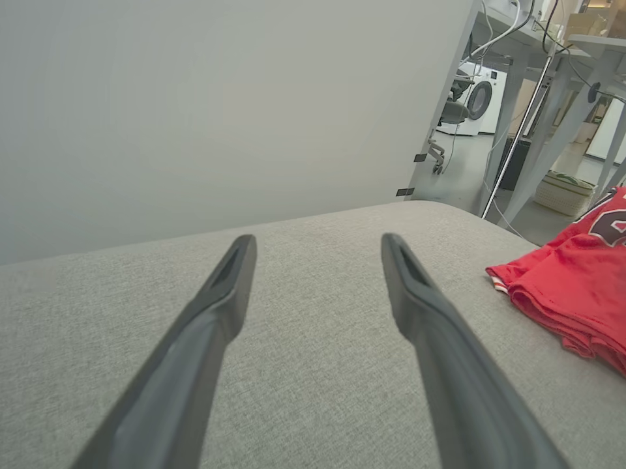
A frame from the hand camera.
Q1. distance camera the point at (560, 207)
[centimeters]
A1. The point at (560, 207) sits about 191.5 cm away.

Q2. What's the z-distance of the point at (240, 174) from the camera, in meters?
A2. The camera is 0.568 m from the point at (240, 174).

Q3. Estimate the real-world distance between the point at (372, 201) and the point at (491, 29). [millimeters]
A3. It comes to 618 mm.

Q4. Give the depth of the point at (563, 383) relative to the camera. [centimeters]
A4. About 24.8 cm.

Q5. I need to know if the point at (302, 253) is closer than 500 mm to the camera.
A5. Yes

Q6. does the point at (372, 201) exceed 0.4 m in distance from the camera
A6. Yes

